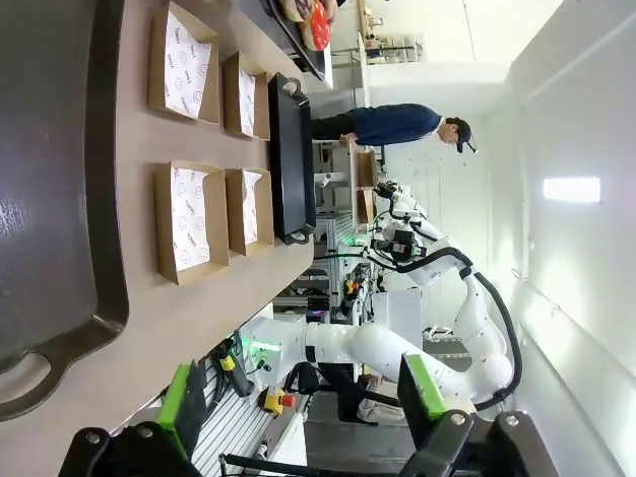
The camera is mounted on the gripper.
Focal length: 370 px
The spot at pixel [206, 331] sits 520 millimetres from the camera.
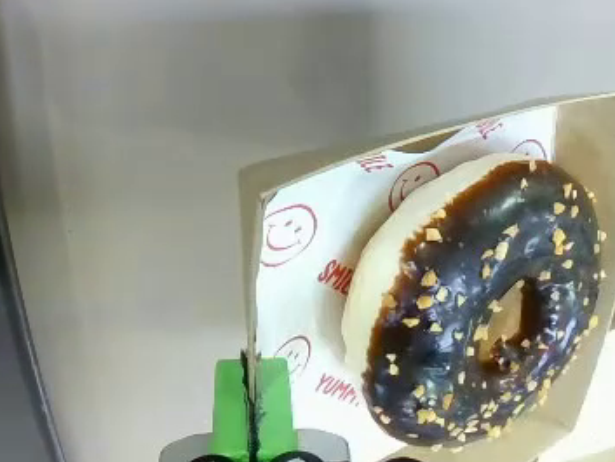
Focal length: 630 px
The spot at pixel [323, 140] sits 295 millimetres from the camera.
